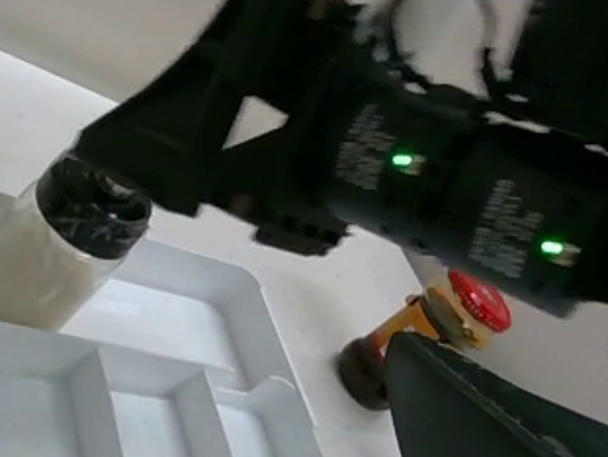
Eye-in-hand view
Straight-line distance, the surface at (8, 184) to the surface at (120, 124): 22.9 centimeters.
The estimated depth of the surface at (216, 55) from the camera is 28.0 centimeters.
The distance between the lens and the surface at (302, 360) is 62.8 centimeters.
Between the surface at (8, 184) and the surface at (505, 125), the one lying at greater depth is the surface at (8, 184).
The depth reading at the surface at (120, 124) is 30.7 centimeters.
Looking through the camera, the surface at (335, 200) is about 29.5 centimeters away.
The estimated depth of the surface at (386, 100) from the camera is 28.8 centimeters.
